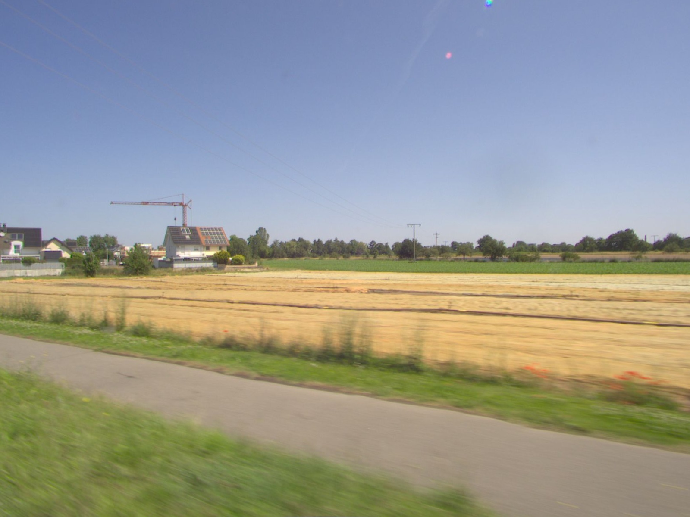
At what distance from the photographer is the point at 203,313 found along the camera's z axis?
1686cm

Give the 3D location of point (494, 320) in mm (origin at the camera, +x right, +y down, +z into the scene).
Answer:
(5109, 2064, 14819)

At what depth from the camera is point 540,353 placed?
991 cm

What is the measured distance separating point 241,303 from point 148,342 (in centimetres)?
1287

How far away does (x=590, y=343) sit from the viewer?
1133 centimetres

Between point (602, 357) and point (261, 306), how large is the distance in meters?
14.6

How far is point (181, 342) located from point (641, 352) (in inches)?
422

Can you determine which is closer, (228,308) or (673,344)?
(673,344)

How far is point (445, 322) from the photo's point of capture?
1494 cm

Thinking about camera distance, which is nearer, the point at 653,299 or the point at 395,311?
the point at 395,311

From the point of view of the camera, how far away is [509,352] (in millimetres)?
9679

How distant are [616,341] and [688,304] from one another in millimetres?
14190

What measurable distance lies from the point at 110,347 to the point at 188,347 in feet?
6.97

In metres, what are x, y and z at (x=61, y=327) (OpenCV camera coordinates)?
(-8.41, 1.96, 12.06)

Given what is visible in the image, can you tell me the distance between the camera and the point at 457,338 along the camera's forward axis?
1156 centimetres

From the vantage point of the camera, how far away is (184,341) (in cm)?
1023

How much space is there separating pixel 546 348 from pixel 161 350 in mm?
8900

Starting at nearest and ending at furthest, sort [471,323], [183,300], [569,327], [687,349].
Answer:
1. [687,349]
2. [569,327]
3. [471,323]
4. [183,300]

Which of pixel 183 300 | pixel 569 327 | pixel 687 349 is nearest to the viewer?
pixel 687 349

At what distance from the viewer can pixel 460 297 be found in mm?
24801

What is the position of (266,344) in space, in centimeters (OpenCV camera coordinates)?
(-173, 181, 917)

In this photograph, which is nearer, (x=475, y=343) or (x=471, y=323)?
(x=475, y=343)

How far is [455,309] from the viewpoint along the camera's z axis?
18.5m
